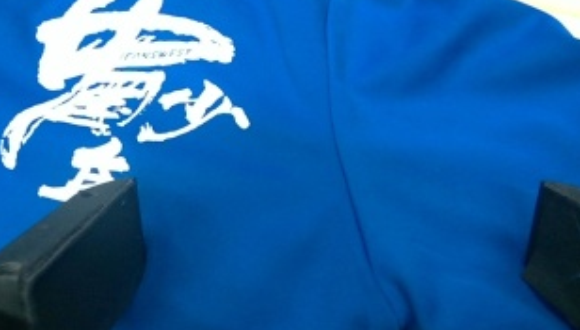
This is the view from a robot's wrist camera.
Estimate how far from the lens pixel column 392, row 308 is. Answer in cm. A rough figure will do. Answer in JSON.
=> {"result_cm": 8}
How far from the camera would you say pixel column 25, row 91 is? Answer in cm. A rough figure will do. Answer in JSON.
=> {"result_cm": 10}
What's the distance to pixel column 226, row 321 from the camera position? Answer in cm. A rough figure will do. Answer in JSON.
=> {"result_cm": 8}
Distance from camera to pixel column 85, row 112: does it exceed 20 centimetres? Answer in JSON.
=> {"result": false}
